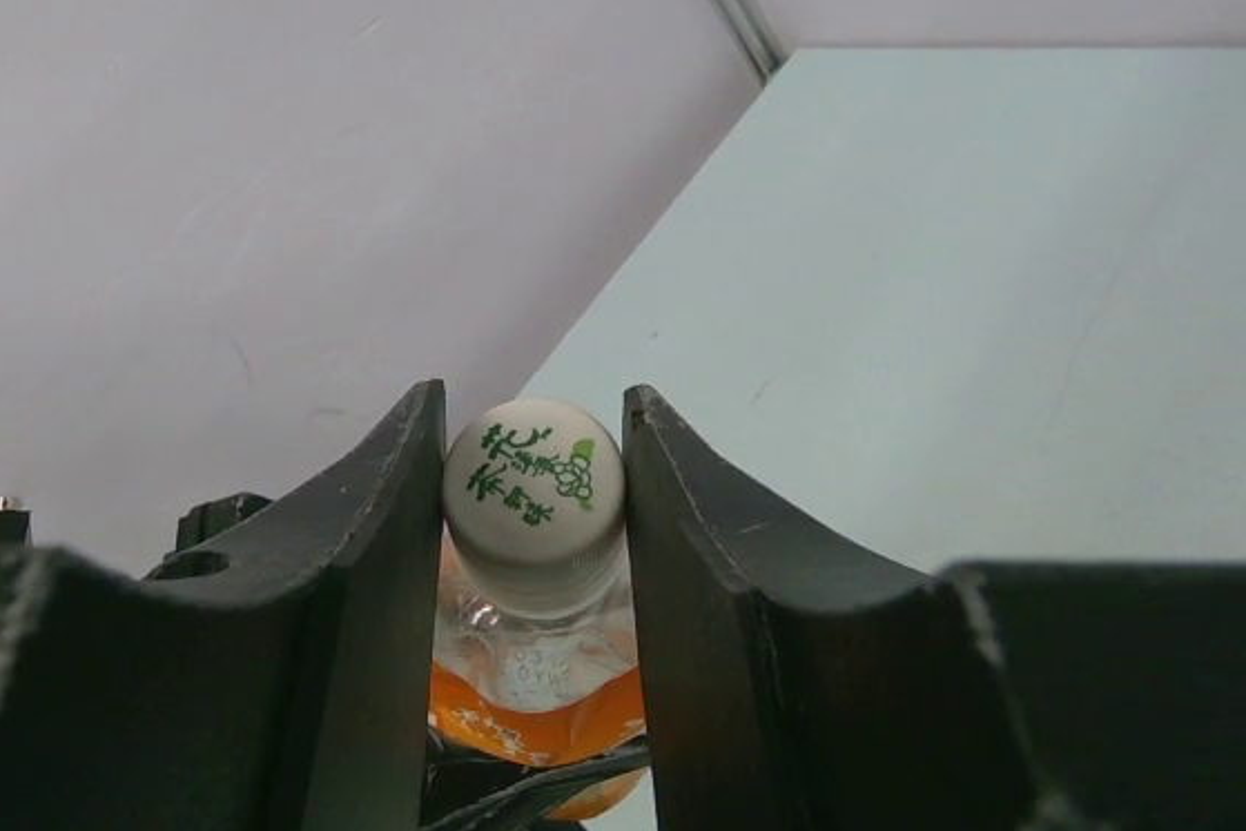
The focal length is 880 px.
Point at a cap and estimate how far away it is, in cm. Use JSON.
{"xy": [536, 480], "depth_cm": 12.7}
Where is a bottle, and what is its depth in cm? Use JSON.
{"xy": [536, 685], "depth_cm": 14.9}
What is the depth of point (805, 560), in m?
0.076
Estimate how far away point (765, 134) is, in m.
0.882
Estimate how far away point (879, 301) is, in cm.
66.2
